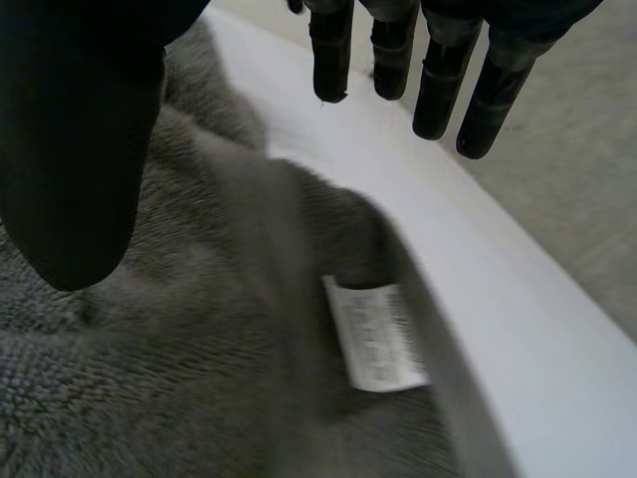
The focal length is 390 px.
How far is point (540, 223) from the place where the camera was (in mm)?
565

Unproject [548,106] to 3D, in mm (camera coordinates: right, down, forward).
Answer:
(343, -190, 570)

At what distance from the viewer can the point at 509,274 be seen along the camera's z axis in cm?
43.8

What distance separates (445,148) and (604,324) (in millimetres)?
370

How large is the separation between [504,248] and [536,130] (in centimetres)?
21.8

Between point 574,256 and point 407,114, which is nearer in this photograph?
point 574,256

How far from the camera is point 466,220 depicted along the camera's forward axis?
0.500 meters

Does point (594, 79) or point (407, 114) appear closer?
point (594, 79)

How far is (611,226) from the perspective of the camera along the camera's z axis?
1.629 ft

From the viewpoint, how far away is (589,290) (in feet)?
1.672

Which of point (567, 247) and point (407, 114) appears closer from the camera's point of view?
point (567, 247)

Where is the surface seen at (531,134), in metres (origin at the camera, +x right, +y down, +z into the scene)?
(0.327, -0.152, 0.586)

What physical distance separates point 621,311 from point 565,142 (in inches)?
9.27

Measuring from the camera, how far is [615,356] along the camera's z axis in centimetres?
41.0

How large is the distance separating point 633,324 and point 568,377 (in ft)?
0.713

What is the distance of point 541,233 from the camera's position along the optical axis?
0.564 metres

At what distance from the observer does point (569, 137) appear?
1.787 feet
